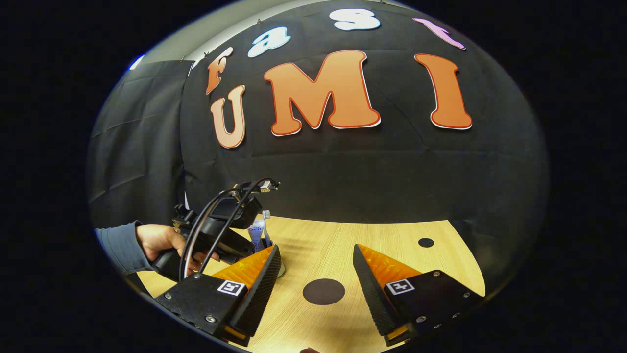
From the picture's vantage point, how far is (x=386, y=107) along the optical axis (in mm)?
352

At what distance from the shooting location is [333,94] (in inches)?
15.28

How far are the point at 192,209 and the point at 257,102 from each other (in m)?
0.828

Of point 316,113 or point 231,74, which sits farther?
point 231,74

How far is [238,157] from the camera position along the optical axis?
2.190 ft

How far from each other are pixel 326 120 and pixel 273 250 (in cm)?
41.8

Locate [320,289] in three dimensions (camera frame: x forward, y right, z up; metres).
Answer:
(0.284, 0.014, -0.288)

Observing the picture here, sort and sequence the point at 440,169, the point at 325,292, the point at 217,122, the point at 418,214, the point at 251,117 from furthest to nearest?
1. the point at 217,122
2. the point at 251,117
3. the point at 418,214
4. the point at 440,169
5. the point at 325,292

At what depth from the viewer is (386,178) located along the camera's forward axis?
1.465ft

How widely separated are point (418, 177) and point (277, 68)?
64.2 cm

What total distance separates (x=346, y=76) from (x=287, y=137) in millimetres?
301

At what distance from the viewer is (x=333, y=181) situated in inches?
20.57

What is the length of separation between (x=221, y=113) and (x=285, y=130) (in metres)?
0.449

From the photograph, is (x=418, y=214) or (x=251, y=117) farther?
(x=251, y=117)

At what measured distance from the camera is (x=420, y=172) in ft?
1.293

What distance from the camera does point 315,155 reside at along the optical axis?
50.5 centimetres

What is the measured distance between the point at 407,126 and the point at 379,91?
0.133 metres

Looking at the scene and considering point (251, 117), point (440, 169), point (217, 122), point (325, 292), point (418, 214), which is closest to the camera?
point (325, 292)

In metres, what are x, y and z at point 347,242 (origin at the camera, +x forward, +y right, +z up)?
(0.462, 0.106, -0.226)

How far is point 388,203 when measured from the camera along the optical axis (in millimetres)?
481

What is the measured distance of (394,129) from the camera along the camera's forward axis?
1.228 feet

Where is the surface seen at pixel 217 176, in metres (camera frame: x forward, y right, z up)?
(0.786, -0.567, 0.029)

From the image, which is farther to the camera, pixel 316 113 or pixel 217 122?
pixel 217 122
